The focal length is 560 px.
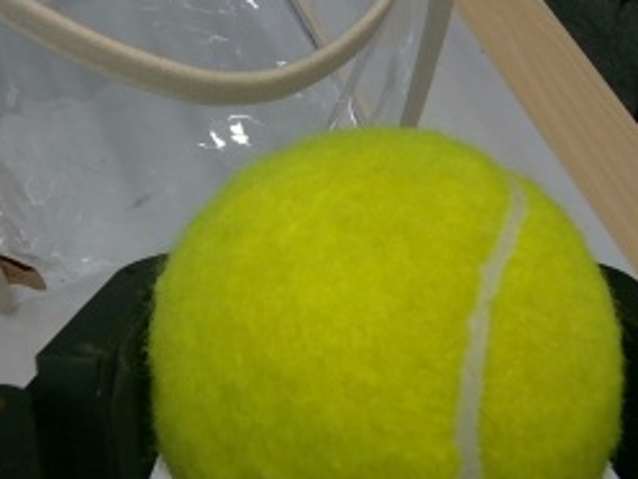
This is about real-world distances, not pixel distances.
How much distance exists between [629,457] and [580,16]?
1536mm

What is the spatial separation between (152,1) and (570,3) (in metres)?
1.303

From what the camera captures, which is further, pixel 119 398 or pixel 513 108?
pixel 513 108

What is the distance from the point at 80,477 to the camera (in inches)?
2.70

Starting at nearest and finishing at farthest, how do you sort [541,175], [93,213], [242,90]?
1. [242,90]
2. [93,213]
3. [541,175]

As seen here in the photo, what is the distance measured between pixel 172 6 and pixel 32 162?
0.151 meters

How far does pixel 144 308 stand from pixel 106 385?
0.050 ft

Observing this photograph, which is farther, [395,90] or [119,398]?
[395,90]

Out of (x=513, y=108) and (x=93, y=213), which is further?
(x=513, y=108)

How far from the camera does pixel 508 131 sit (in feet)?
1.266

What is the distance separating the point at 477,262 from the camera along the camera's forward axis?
6.0 centimetres

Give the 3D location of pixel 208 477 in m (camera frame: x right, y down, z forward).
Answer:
(-0.012, 0.026, 0.060)

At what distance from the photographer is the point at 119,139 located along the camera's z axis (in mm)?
348

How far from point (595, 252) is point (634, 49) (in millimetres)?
1240

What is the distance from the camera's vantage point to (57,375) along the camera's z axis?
2.60 inches

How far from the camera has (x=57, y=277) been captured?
0.307 meters

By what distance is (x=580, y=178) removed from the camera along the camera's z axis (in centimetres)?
39.3

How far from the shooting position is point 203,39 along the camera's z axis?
389 mm

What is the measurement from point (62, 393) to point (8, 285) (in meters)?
0.243

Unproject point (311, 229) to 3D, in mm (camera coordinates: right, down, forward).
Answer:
(-1, -1, 61)

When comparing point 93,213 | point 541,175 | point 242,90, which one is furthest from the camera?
point 541,175

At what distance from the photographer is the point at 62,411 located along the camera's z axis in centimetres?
6.7

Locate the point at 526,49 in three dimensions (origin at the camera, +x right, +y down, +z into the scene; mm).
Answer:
(163, -149, 440)
